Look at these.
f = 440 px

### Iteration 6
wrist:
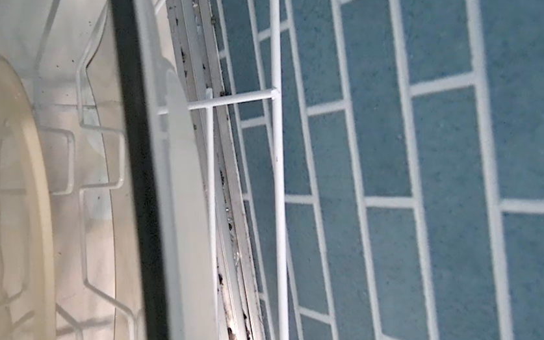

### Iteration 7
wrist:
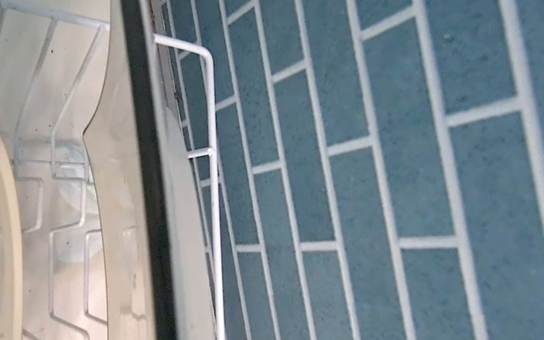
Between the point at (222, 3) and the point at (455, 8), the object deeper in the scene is the point at (222, 3).
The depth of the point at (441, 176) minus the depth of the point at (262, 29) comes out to -9 cm.
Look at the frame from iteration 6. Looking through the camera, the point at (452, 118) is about 27 cm away.
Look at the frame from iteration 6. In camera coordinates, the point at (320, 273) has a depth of 36 cm.
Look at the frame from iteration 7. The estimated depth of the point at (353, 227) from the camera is 32 cm.
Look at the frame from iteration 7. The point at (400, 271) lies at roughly 30 cm from the camera.
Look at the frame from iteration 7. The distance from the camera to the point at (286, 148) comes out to 36 cm.
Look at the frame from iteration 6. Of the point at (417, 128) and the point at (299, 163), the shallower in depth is the point at (417, 128).
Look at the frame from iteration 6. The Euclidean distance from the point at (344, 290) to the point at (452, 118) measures 14 cm.
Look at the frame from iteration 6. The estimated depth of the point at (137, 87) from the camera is 6 cm.
